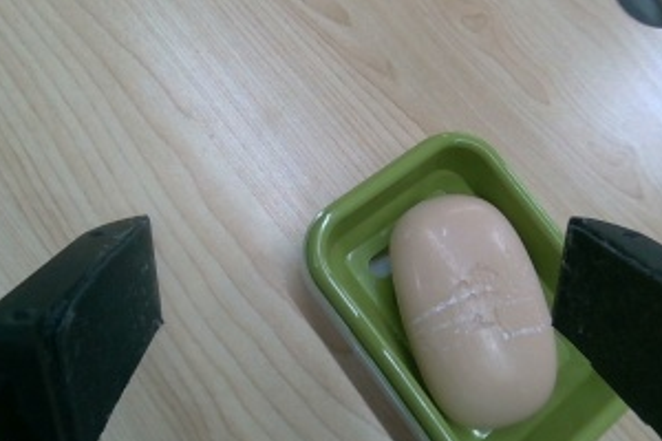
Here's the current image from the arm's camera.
1. If I flick the pale pink oval soap bar sideways toward whichever left-or-right border of the image is farthest, does it go right or left? Return JSON.
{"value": "left"}
2. To push the pale pink oval soap bar off the farther of the photo's left and right edges, which side of it do I poke, right or left? Return JSON.
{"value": "right"}
